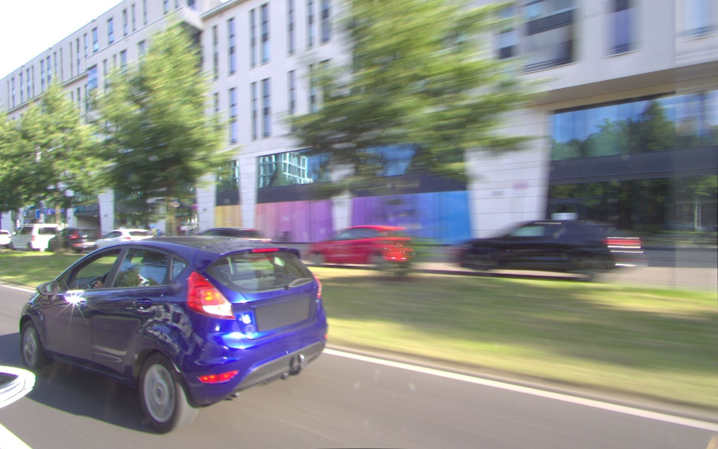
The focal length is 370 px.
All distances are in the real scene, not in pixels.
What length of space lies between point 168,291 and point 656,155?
68.3 ft

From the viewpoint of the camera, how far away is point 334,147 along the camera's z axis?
9.02m

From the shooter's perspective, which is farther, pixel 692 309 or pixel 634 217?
pixel 634 217

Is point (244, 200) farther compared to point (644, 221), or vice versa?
point (244, 200)

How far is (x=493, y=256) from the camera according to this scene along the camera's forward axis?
9971 mm

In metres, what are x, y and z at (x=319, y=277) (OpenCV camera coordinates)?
(-0.34, 0.38, 3.15)

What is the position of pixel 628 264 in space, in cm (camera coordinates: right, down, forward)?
(621, 74, 849)

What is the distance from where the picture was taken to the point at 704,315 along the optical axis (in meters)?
5.62

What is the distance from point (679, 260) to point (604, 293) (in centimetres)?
925

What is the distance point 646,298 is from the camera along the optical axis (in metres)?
6.82

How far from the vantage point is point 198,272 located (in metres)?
3.04

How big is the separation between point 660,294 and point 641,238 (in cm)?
1288

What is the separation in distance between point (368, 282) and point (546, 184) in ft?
47.0

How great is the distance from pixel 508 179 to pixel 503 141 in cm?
1233

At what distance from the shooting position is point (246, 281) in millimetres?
2624

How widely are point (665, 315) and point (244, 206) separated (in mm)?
29377

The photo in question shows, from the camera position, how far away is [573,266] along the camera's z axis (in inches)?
354

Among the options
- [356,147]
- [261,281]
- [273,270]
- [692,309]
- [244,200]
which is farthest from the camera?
[244,200]

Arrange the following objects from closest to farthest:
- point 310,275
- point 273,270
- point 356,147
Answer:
point 273,270 < point 310,275 < point 356,147

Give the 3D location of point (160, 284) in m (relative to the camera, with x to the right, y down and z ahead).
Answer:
(-1.75, 0.45, 3.23)

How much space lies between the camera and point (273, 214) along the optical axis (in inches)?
1162

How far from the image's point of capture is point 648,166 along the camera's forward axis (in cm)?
1695
